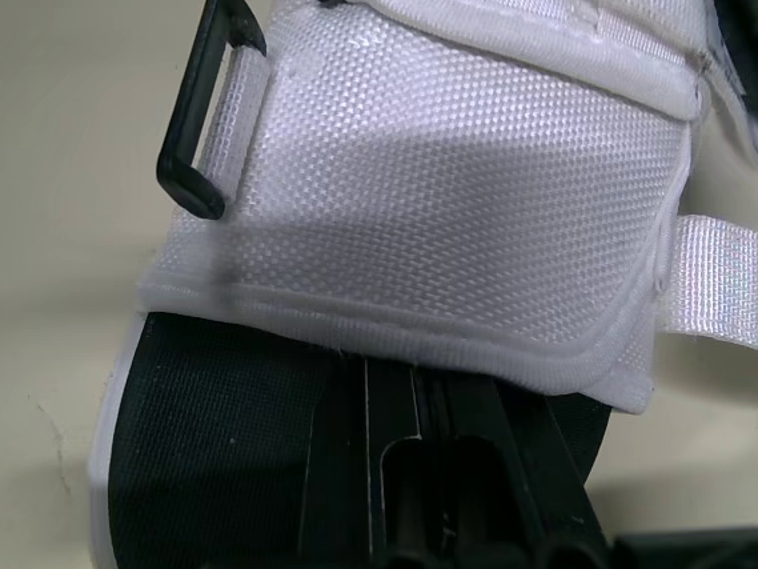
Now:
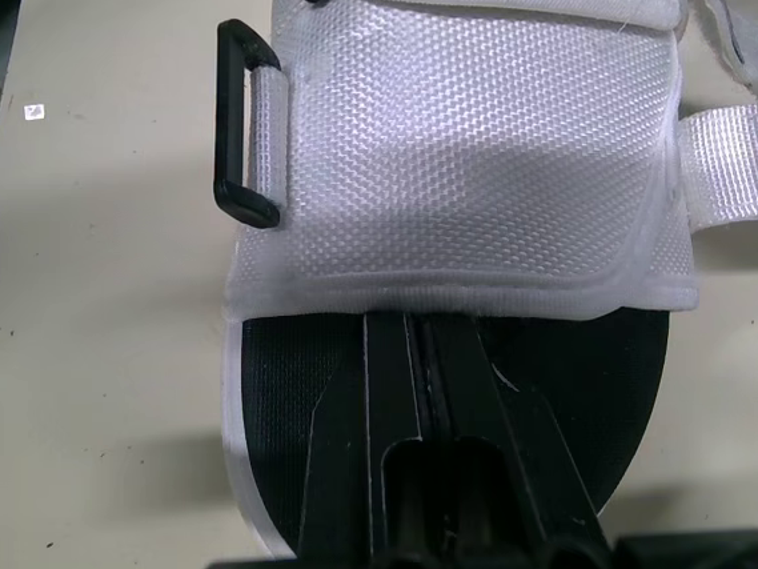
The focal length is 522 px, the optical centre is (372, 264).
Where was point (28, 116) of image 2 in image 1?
out of view
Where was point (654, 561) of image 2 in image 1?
on the gripper
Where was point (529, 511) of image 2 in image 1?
on the gripper
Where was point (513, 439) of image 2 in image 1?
on the gripper
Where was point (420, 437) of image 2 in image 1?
on the gripper
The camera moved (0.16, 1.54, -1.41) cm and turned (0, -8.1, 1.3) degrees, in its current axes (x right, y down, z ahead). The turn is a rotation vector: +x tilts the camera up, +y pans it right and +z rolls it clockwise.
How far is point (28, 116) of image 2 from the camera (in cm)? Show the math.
Same point in image 1: out of view, so can't triangulate
Estimated depth ≈ 13.0 cm
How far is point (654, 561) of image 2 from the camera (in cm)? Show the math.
Same point in image 1: it moves with the camera, so can't triangulate
Estimated depth ≈ 4.7 cm
